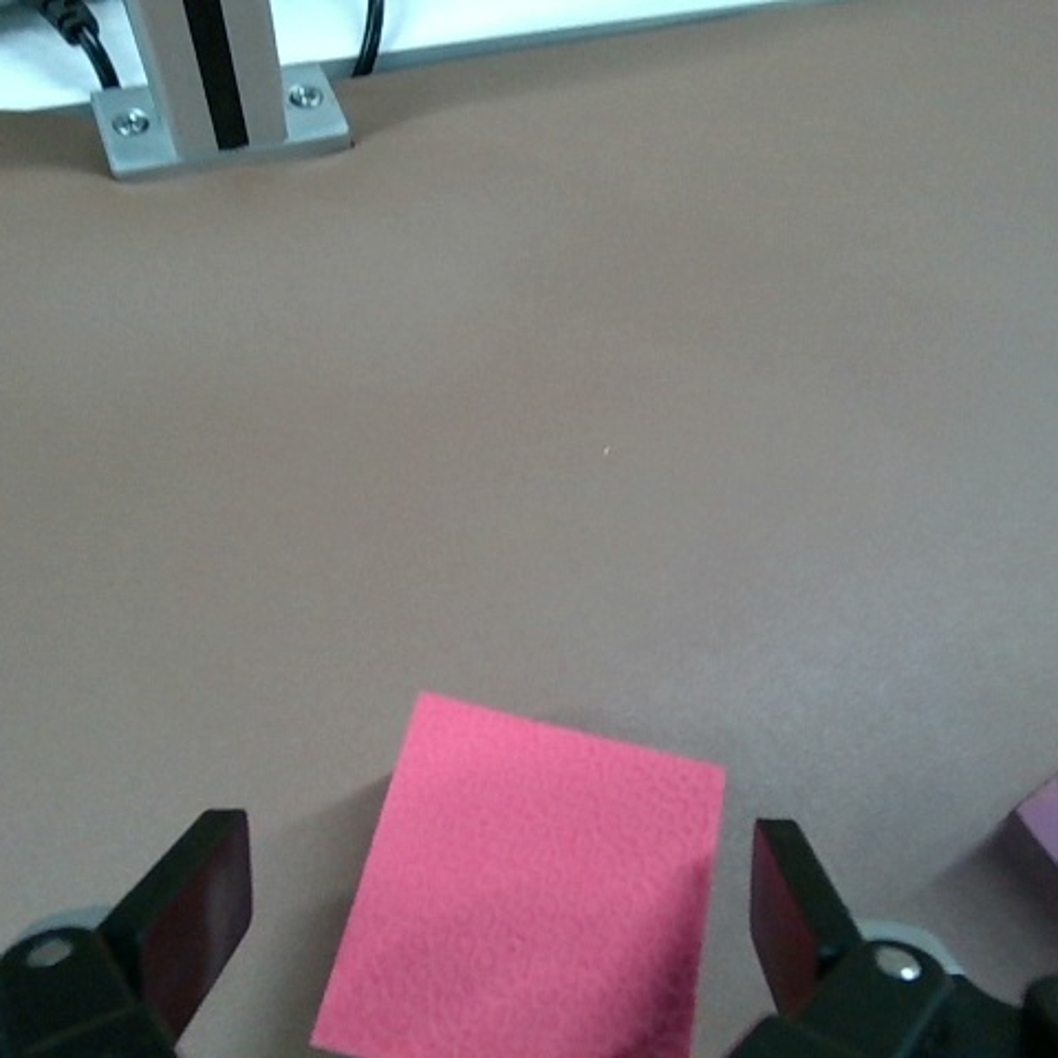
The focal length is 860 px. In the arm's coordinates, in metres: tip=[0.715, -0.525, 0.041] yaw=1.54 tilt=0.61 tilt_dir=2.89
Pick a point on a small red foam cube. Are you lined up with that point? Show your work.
Small red foam cube: at (525, 918)
Spot straight below the gripper: (502, 861)
Offset right in the picture ≈ 0.002 m
Offset up in the picture ≈ -0.011 m
Picture right, in the arm's axes = (cos(yaw), sin(yaw)) = (cos(1.54), sin(1.54)) = (0.031, 1.000)
Picture up, in the arm's axes = (-sin(yaw), cos(yaw)) = (-1.000, 0.031)
Move = offset right * picture right + offset up * picture up = 0.002 * (0.031, 1.000) + (-0.011) * (-1.000, 0.031) = (0.011, 0.002) m
Target = tip + move = (0.715, -0.525) + (0.011, 0.002) = (0.726, -0.523) m
Distance to move = sqrt(0.011^2 + 0.002^2) = 0.011 m
Lined up (within 0.02 m)? 0.011 < 0.02, so yes
